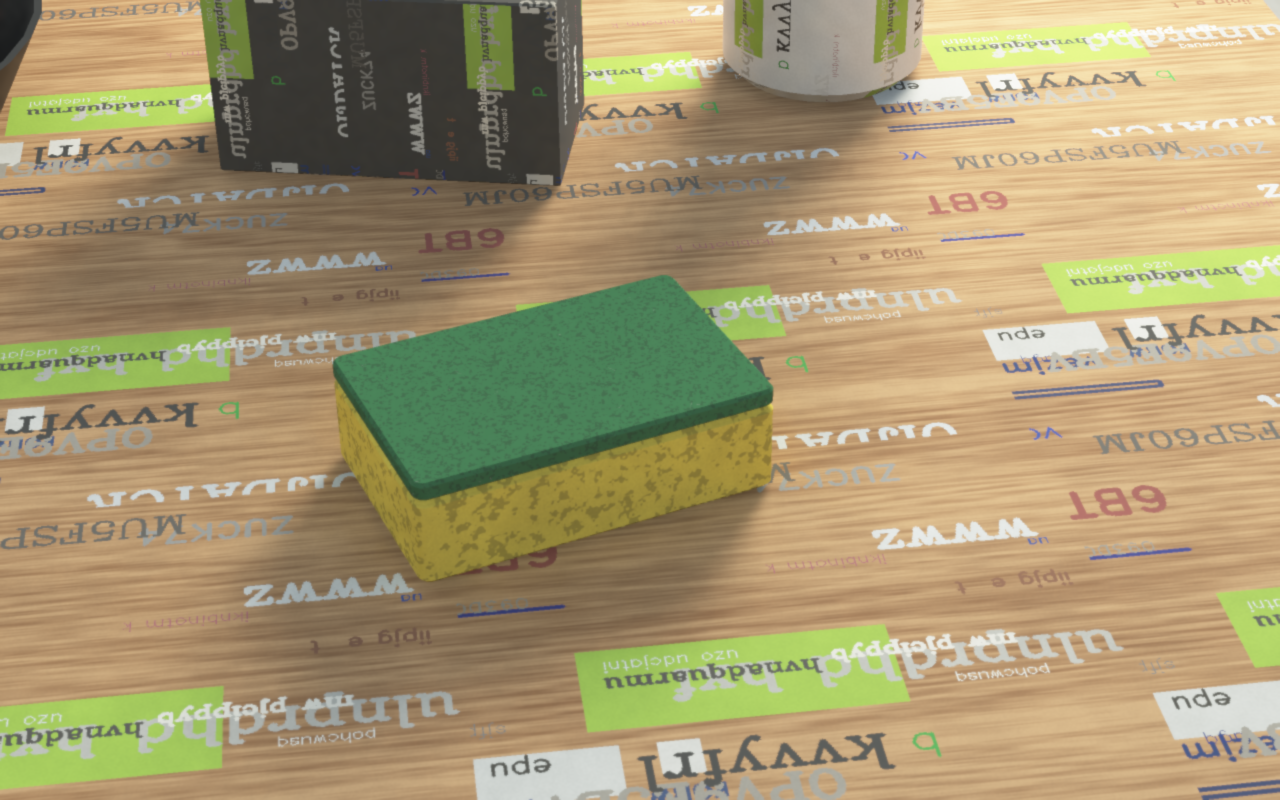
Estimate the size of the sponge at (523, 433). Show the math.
Physical span ≈ 12.4 cm
Endpoints: (355, 476), (761, 373)
Apparent span = √((761 - 355)² + (476 - 373)²) = 419 px
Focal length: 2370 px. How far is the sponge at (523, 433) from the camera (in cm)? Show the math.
Distance from the camera = focal length · physical span / apparent span = 2370 · 12.4 / 419 = 70.1 cm
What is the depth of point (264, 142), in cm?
86.7
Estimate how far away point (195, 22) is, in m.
0.983
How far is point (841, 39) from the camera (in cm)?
89.6
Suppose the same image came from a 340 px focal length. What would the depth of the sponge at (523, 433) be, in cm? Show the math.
Distance from the camera = focal length · physical span / apparent span = 340 · 12.4 / 419 = 10.1 cm
